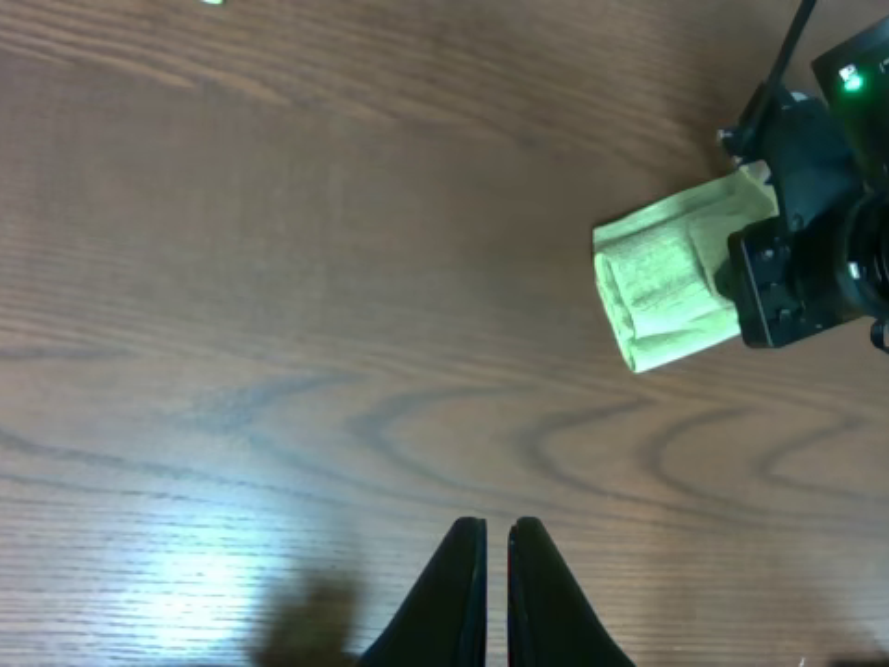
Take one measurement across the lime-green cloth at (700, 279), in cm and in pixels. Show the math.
Real size: about 11.6 cm
Edge pixels: (669, 199), (724, 339)
Apparent size = sqrt((724 - 669)^2 + (339 - 199)^2) = 150 px
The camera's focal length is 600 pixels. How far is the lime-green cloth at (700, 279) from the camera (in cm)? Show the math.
Distance = focal length * real size / apparent size = 600 * 11.6 / 150 = 46.4 cm
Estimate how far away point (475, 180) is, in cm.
44.0
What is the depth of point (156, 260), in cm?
38.9
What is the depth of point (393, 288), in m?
0.42
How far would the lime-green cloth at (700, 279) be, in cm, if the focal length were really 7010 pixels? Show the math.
Distance = focal length * real size / apparent size = 7010 * 11.6 / 150 = 542.1 cm
